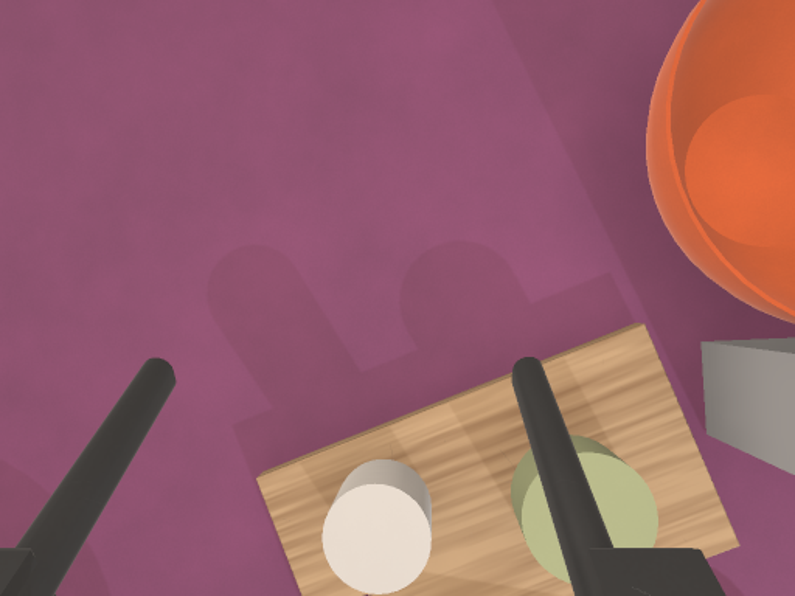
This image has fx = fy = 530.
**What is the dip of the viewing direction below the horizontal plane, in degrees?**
86°

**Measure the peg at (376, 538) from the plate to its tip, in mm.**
29 millimetres

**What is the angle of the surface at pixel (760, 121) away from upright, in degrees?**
90°

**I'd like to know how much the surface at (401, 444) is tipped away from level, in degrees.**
0°

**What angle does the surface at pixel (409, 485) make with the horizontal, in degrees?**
90°

